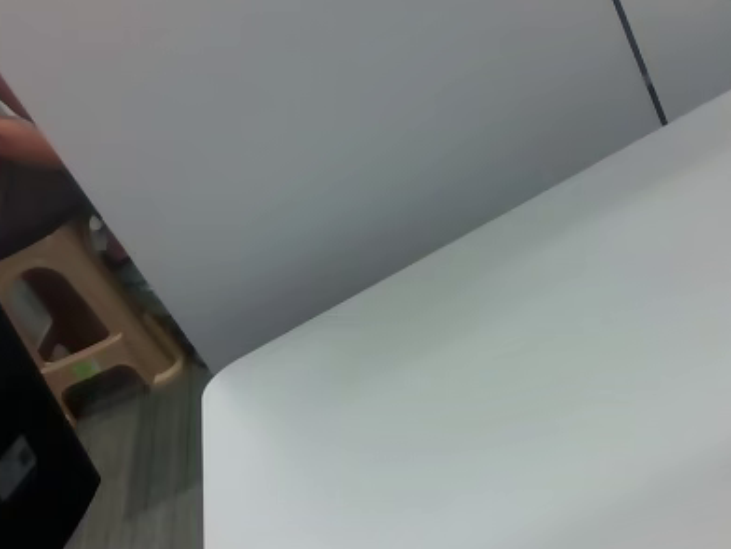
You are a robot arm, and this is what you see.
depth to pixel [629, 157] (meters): 0.75
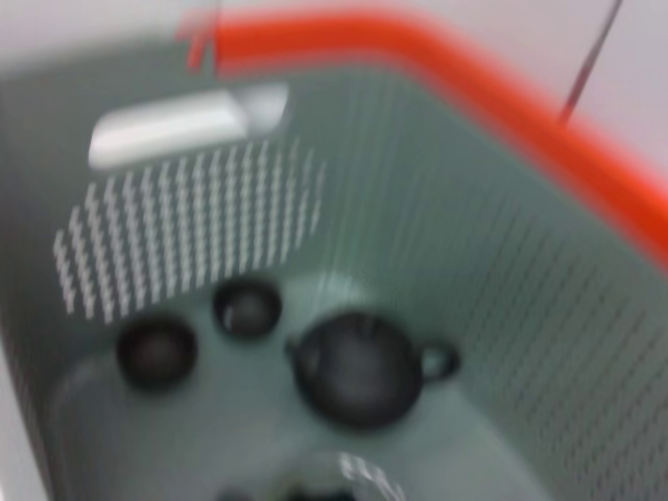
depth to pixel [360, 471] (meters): 0.37
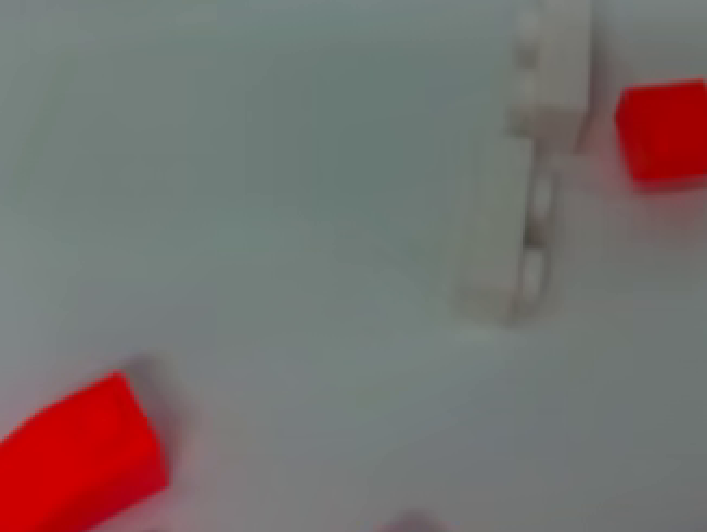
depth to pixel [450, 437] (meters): 0.23
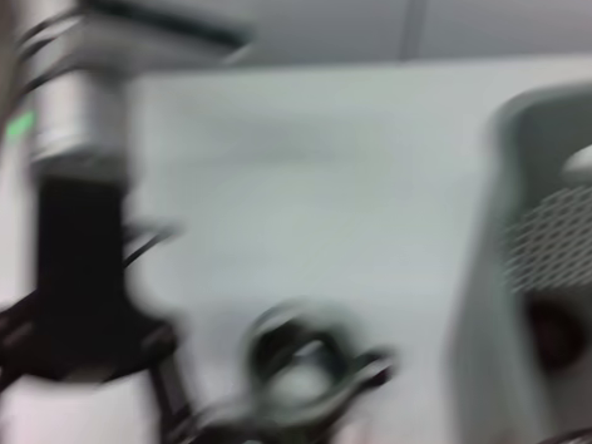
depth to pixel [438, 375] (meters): 0.50
